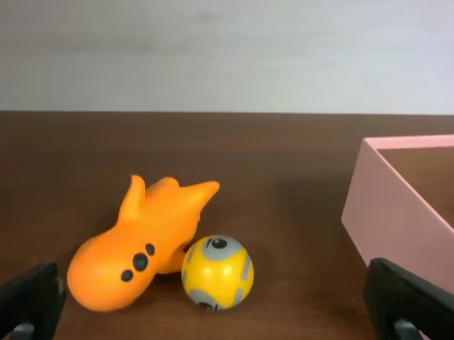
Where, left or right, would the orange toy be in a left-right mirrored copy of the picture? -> right
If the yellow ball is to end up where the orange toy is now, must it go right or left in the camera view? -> left
